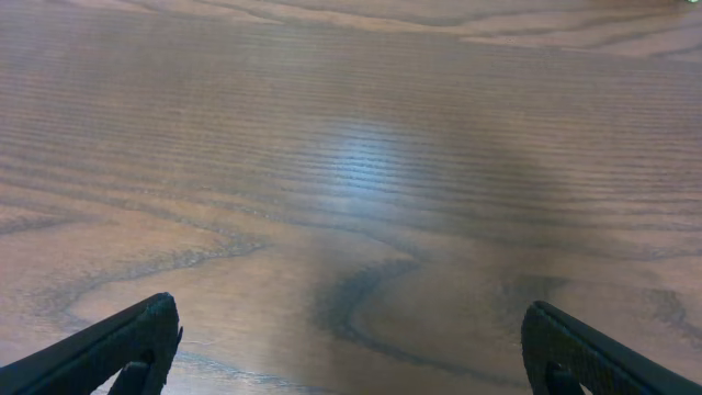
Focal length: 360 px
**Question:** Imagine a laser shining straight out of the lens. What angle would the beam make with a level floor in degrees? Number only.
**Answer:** 63

